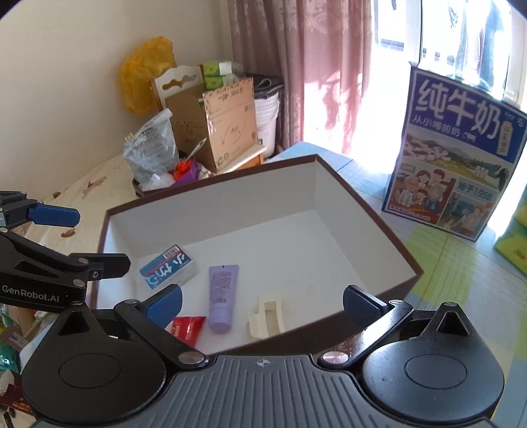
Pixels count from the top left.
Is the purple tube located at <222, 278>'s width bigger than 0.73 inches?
yes

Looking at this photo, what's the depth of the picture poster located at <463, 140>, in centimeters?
26.7 centimeters

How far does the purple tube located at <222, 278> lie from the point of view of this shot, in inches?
13.6 inches

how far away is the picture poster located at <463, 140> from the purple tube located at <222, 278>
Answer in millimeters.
428 millimeters

